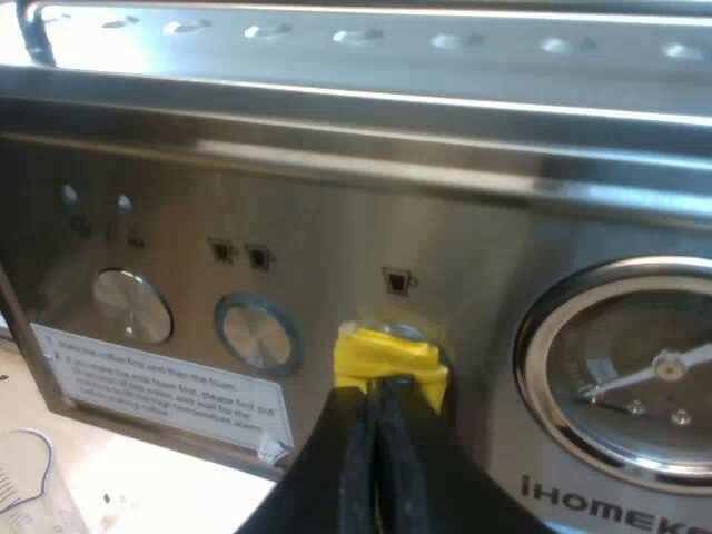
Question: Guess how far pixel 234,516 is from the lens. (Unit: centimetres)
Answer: 37.7 centimetres

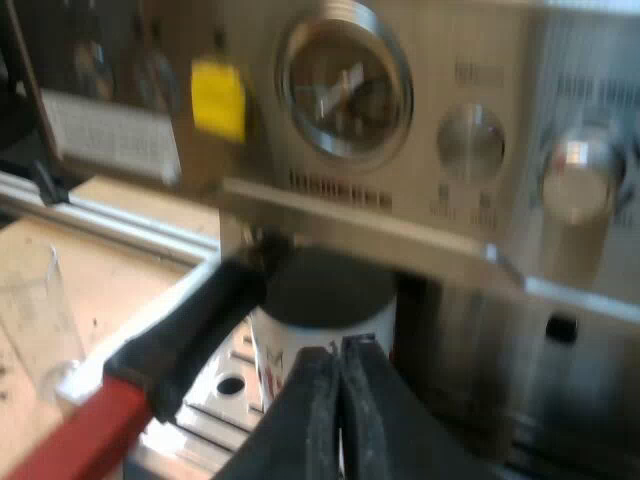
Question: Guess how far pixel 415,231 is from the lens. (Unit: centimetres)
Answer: 21.2 centimetres

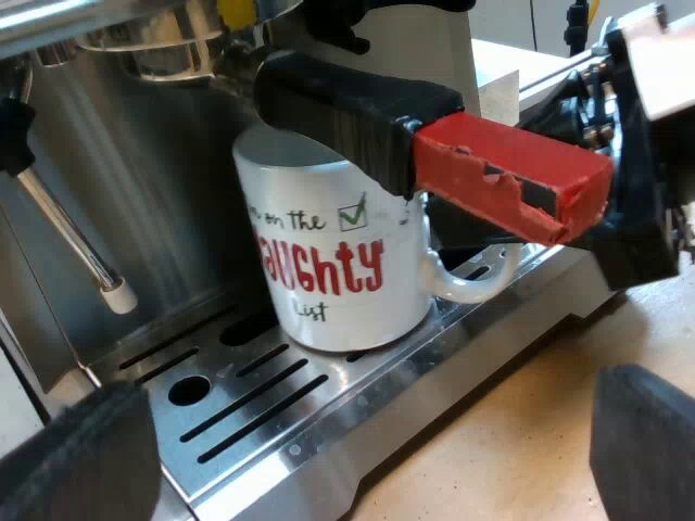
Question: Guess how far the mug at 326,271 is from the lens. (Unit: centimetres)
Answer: 28.1 centimetres

